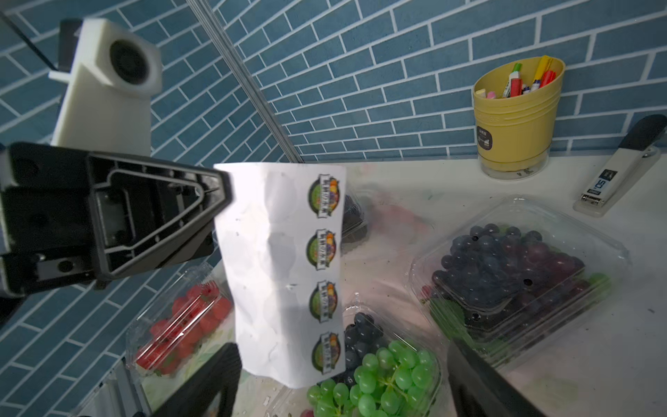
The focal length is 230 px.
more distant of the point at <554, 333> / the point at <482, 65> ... the point at <482, 65>
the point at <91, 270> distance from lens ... 0.122m
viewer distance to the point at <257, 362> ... 0.137m
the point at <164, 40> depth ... 0.586m
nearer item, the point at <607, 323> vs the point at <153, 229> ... the point at <153, 229>
